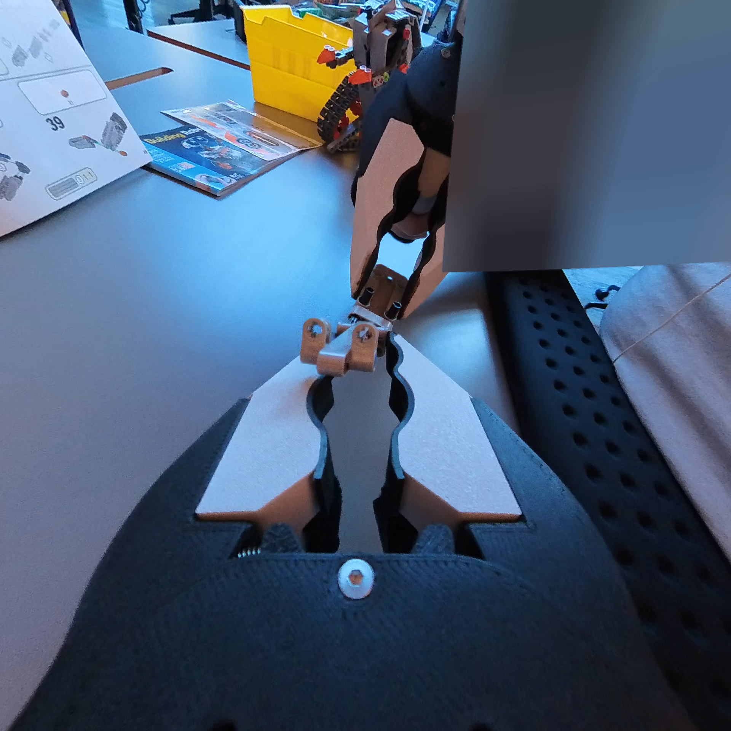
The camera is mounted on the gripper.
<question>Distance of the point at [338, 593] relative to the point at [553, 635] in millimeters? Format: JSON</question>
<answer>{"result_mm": 32}</answer>
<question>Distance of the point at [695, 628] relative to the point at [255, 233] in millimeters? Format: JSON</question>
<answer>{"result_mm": 379}</answer>
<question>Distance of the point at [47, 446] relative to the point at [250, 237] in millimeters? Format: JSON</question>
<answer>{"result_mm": 210}</answer>
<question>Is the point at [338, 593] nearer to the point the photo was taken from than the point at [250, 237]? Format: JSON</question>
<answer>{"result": true}</answer>
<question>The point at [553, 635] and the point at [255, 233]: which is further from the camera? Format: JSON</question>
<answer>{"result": "point at [255, 233]"}</answer>
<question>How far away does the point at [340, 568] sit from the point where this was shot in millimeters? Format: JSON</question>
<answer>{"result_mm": 52}</answer>
